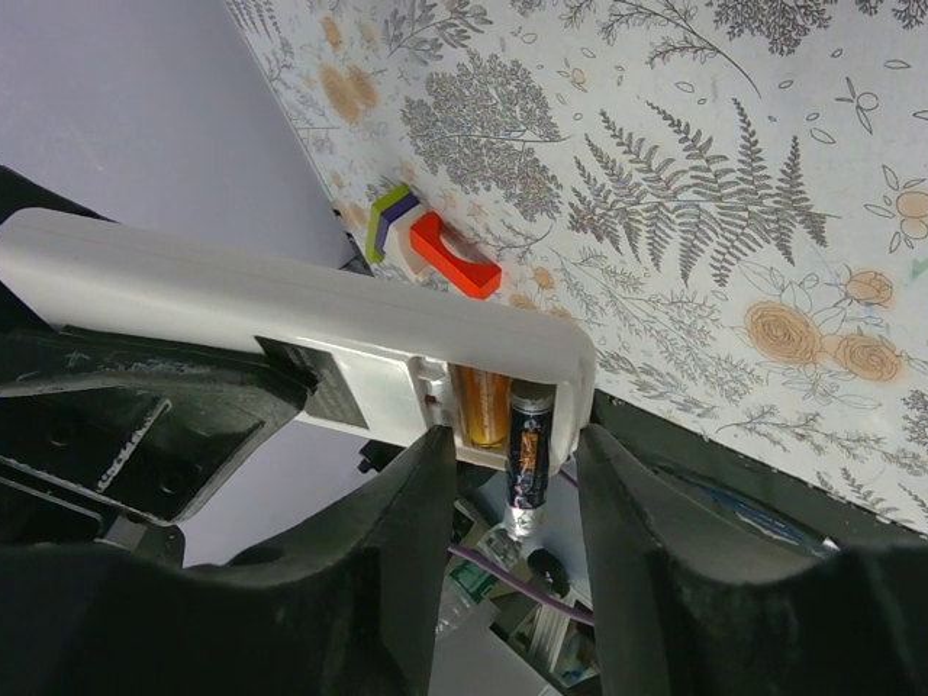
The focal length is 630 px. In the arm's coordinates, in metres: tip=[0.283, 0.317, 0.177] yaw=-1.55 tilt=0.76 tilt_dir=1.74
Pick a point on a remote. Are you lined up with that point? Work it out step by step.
Remote: at (261, 297)
Spot straight below the gripper: (515, 432)
Gap right in the picture ≈ -0.044 m
Gap up in the picture ≈ 0.038 m
Picture right, in the arm's axes = (cos(yaw), sin(yaw)) = (cos(-1.55), sin(-1.55)) = (0.021, -1.000)
Picture up, in the arm's axes = (-sin(yaw), cos(yaw)) = (1.000, 0.021)
Move = gap right × picture right + gap up × picture up = -0.044 × (0.021, -1.000) + 0.038 × (1.000, 0.021) = (0.037, 0.045) m
Goal = tip + move = (0.283, 0.317) + (0.037, 0.045) = (0.320, 0.362) m
Length of the move = √(0.037² + 0.045²) = 0.058 m
Lined up (within 0.02 m)? 0.058 ≥ 0.02, so no
